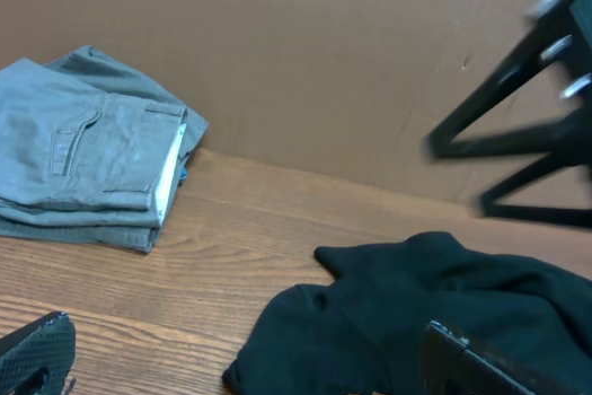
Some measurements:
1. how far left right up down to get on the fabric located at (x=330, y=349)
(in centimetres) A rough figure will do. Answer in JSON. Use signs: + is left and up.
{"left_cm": -6, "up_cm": -14}
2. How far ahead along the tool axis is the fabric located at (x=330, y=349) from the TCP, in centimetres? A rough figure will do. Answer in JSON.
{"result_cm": 12}
